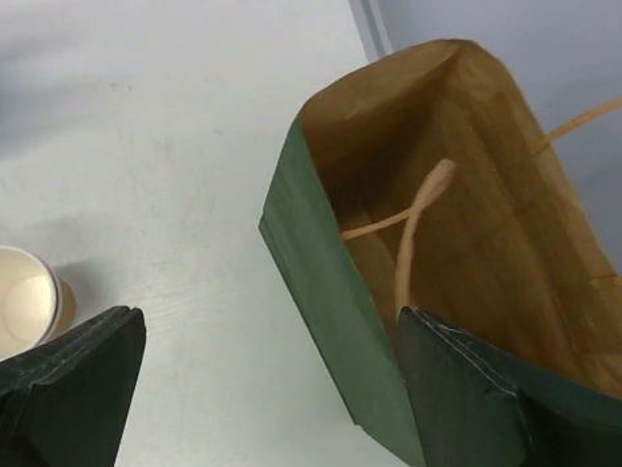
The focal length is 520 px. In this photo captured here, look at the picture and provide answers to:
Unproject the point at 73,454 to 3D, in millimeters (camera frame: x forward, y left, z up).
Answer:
(93, 44, -41)

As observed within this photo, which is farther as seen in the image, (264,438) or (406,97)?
(264,438)

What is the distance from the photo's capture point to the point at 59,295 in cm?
39.9

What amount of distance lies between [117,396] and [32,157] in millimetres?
461

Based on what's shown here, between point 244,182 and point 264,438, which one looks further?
point 244,182

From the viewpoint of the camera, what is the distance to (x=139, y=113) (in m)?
0.525

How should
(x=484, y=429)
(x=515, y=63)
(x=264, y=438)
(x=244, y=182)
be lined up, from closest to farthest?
1. (x=484, y=429)
2. (x=515, y=63)
3. (x=264, y=438)
4. (x=244, y=182)

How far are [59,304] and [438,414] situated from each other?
36.8cm

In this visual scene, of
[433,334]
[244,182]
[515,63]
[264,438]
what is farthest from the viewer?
[244,182]

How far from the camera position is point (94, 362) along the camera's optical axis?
10.3cm

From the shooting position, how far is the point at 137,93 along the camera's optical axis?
1.735 feet

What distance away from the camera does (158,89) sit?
533 millimetres

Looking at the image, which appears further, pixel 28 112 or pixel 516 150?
pixel 28 112

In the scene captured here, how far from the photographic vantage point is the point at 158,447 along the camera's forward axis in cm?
47.0

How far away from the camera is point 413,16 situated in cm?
53.1

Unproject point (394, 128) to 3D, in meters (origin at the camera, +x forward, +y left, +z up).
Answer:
(0.356, -0.056, 0.071)

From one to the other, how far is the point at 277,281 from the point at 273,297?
0.016 meters

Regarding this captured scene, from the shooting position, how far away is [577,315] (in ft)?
0.949

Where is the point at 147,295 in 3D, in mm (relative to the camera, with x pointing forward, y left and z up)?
(493, 157, -59)

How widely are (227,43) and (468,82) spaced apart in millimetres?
335

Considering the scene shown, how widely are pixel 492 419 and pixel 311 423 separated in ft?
1.431

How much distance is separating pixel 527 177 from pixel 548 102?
4.92 inches

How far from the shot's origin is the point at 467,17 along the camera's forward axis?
449 mm
